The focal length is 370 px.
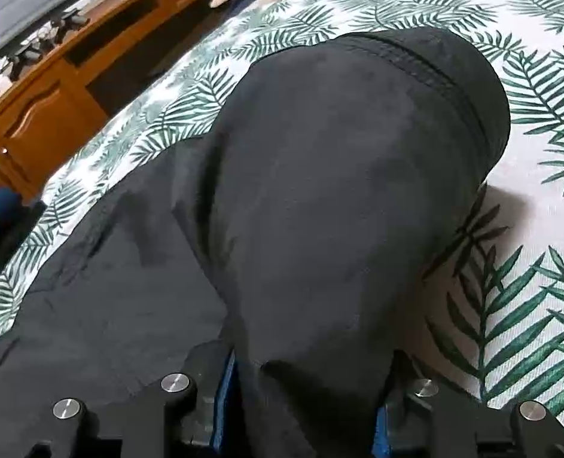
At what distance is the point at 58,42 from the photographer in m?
1.170

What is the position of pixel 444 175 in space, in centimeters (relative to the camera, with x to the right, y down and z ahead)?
(4.9, -1.6, 10.2)

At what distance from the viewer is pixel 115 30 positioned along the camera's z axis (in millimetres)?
1162

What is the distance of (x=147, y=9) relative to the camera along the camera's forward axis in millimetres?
1247

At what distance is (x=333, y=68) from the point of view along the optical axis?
11.5 cm

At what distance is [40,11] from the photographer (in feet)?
4.037

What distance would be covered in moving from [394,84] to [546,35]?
10.40 inches

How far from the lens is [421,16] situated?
0.356 metres

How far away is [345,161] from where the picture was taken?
0.100m

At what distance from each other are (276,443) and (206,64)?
0.591 metres

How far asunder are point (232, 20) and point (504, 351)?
3.165 feet

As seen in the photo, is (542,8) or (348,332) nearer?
(348,332)

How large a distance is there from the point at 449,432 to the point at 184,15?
1.716 m

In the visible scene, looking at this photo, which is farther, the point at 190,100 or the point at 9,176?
the point at 9,176

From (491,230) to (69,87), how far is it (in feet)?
4.188

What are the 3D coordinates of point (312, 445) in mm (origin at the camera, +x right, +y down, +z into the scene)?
(7, 57, 85)

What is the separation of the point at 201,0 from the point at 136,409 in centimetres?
177.0

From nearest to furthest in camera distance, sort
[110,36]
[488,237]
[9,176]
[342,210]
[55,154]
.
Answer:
[342,210] < [488,237] < [9,176] < [55,154] < [110,36]

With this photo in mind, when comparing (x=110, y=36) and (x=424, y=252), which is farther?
(x=110, y=36)

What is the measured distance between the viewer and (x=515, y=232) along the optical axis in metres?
0.151

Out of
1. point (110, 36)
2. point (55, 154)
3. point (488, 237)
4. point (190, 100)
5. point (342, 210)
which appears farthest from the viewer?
point (110, 36)

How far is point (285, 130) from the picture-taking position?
0.377 feet

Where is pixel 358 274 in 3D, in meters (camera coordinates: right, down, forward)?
(0.019, 0.011, 0.090)
